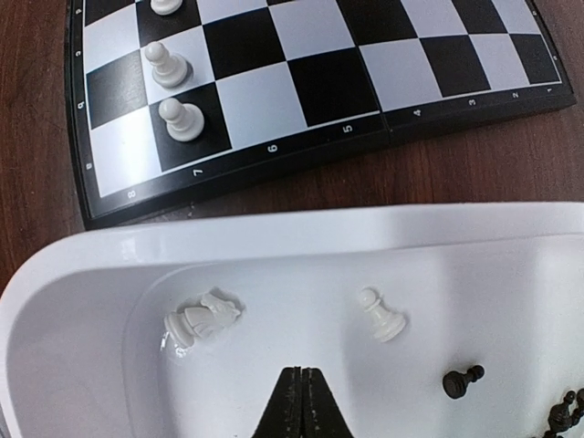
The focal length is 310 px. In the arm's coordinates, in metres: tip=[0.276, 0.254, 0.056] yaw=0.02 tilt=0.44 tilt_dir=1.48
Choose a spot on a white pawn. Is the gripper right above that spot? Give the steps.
White pawn: pixel (185, 119)
Where the gripper would land: (296, 337)
Gap right in the picture ≈ -0.042 m
Gap up in the picture ≈ 0.094 m
Picture right, in the arm's axes = (cos(yaw), sin(yaw)) = (cos(0.02), sin(0.02)) = (1.000, 0.020)
Picture up, in the arm's axes = (-sin(yaw), cos(yaw)) = (-0.020, 1.000)
Move = gap right * picture right + gap up * picture up = -0.042 * (1.000, 0.020) + 0.094 * (-0.020, 1.000) = (-0.044, 0.093) m
Target = tip + move = (0.276, 0.254) + (-0.044, 0.093) = (0.232, 0.347) m
Length of the move = sqrt((-0.044)^2 + 0.093^2) = 0.103 m
Lined up (within 0.02 m)? 0.103 >= 0.02, so no
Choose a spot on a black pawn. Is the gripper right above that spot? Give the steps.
Black pawn: pixel (454, 382)
Where the gripper would land: (296, 337)
Gap right in the picture ≈ 0.080 m
Gap up in the picture ≈ -0.032 m
Picture right, in the arm's axes = (cos(yaw), sin(yaw)) = (cos(0.02), sin(0.02)) = (1.000, 0.020)
Picture up, in the arm's axes = (-sin(yaw), cos(yaw)) = (-0.020, 1.000)
Move = gap right * picture right + gap up * picture up = 0.080 * (1.000, 0.020) + (-0.032) * (-0.020, 1.000) = (0.081, -0.030) m
Target = tip + move = (0.276, 0.254) + (0.081, -0.030) = (0.357, 0.224) m
Length of the move = sqrt(0.081^2 + (-0.030)^2) = 0.086 m
Lined up (within 0.02 m)? 0.086 >= 0.02, so no
